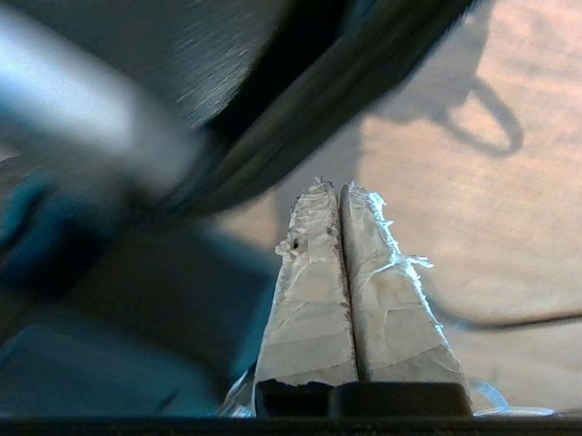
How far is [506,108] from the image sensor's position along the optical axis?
0.838 feet

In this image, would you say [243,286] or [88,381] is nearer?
[88,381]

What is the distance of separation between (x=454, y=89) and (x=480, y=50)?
2.9 cm

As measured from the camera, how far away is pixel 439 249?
15.59 inches

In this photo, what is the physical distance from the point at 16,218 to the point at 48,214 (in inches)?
1.12

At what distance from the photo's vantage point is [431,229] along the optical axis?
1.229 ft

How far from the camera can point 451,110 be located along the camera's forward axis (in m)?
0.268

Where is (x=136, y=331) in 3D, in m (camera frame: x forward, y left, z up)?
(0.353, 0.138, -0.102)

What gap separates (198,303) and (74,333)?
0.385ft

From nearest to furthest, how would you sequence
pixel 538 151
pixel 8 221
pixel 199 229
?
pixel 538 151 < pixel 8 221 < pixel 199 229

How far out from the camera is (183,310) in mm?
386

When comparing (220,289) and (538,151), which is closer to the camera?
(538,151)

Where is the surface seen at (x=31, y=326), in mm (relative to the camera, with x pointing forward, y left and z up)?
(295, 193, -81)

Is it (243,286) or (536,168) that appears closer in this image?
(536,168)

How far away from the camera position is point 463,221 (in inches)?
13.90

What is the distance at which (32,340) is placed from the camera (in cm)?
28.8

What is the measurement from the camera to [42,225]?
15.28 inches

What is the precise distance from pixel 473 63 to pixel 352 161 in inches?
4.78

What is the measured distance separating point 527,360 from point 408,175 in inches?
15.28

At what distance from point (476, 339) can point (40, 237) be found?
53.5 cm

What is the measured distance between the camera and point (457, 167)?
1.005 ft

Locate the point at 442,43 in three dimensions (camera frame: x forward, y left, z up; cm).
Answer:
(23.4, -9.2, 10.6)

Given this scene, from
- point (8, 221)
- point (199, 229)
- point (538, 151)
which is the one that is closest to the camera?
point (538, 151)
